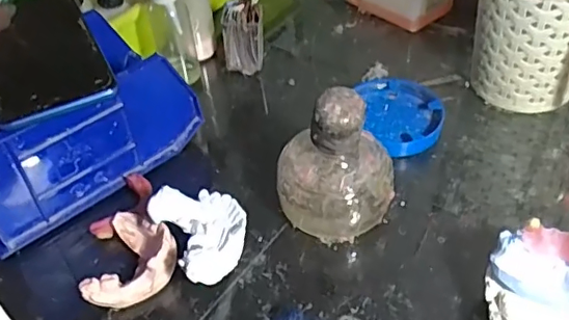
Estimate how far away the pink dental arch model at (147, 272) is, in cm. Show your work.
Edge pixels: (145, 219), (101, 306)
True size: about 6.2 cm
Apparent size = sqrt((145 - 101)^2 + (306 - 219)^2) = 97 px
Focal length: about 580 px
Distance from the camera = focal length * true size / apparent size = 580 * 6.2 / 97 = 37.1 cm
